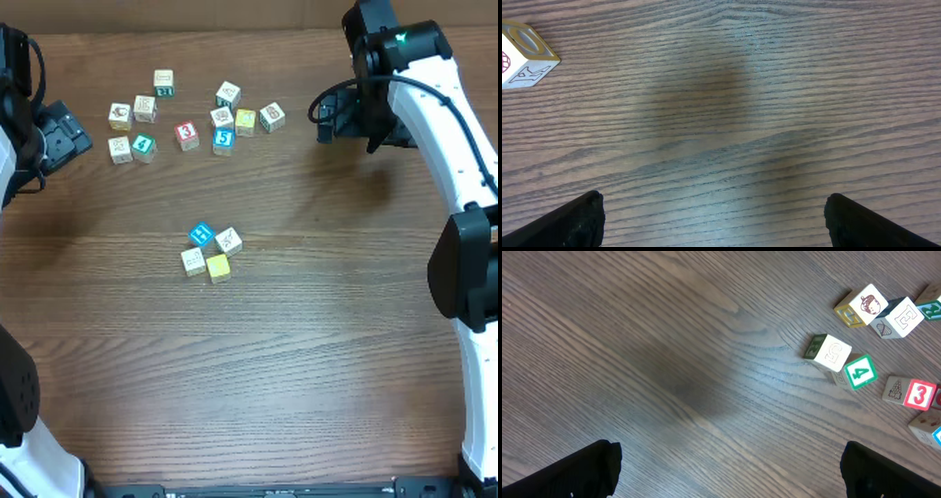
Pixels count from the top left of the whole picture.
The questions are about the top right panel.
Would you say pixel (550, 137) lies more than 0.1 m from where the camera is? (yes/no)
yes
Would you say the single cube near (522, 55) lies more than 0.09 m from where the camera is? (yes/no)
yes
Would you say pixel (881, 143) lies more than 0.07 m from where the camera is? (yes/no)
yes
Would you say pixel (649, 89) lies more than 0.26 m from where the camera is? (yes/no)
no
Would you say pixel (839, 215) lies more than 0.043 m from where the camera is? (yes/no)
yes
